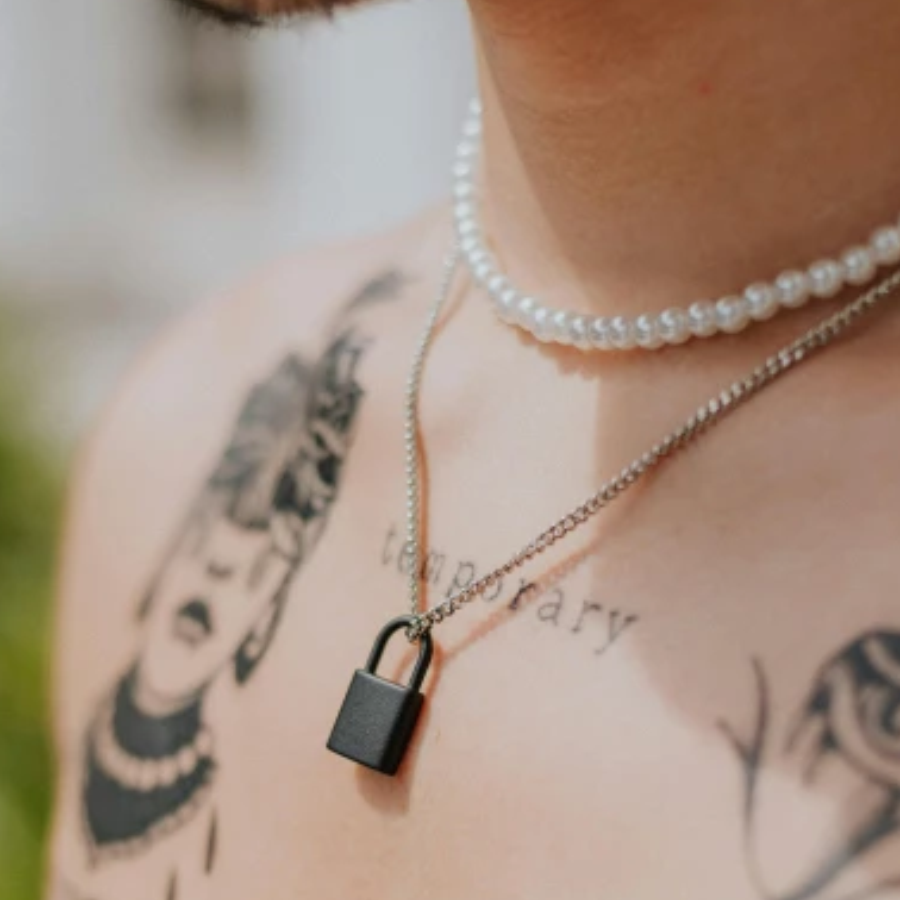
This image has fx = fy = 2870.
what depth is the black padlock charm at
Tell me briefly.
Roughly 59.7 centimetres.

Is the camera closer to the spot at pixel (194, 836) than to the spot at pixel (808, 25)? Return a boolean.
False

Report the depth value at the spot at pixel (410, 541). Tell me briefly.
Approximately 62.4 centimetres.

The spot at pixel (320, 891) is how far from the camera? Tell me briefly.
Around 60.5 centimetres.

